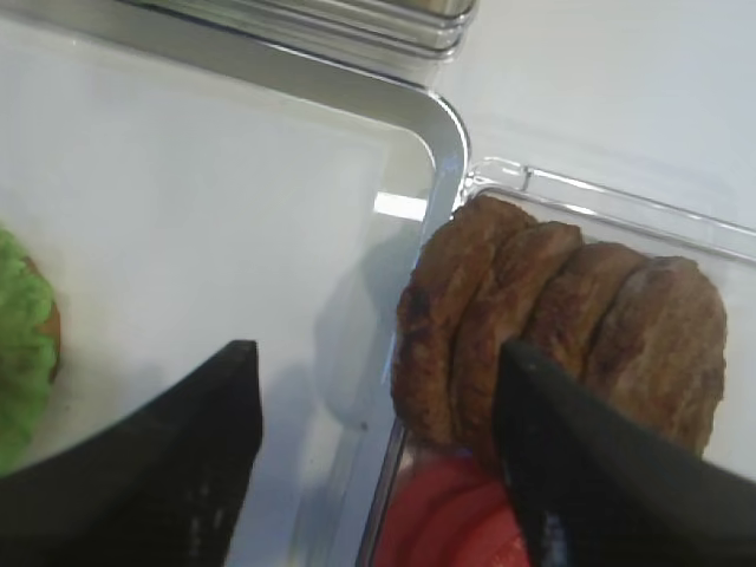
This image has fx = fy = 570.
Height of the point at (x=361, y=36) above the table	3 cm
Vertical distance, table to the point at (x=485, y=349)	6 cm
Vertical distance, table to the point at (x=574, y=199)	4 cm
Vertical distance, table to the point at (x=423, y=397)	6 cm
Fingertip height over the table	11 cm
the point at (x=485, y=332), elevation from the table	6 cm
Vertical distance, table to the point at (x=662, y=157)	0 cm
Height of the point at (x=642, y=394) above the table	5 cm
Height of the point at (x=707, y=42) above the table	0 cm
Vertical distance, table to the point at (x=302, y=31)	3 cm
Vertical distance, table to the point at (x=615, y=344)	5 cm
